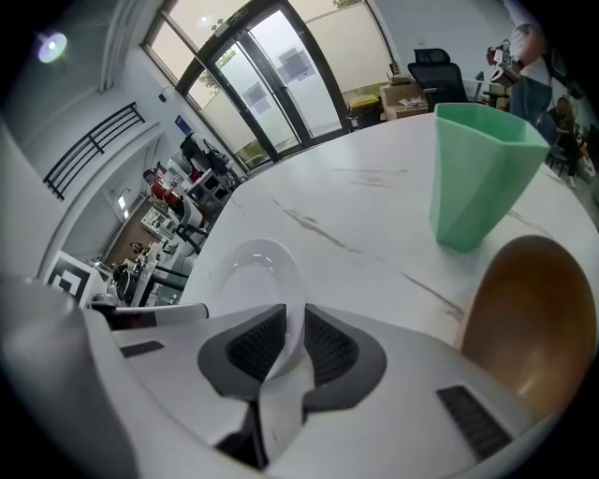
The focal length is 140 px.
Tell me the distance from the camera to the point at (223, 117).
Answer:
Roughly 217.5 centimetres from the viewpoint.
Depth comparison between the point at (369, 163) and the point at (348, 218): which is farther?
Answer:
That's the point at (369, 163).
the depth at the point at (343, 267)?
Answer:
Its depth is about 12.5 centimetres.
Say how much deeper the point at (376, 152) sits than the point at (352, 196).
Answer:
That's about 3.2 centimetres.
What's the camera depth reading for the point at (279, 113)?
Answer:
It's roughly 201.3 centimetres from the lens.
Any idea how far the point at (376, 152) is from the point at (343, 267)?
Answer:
~20.9 centimetres
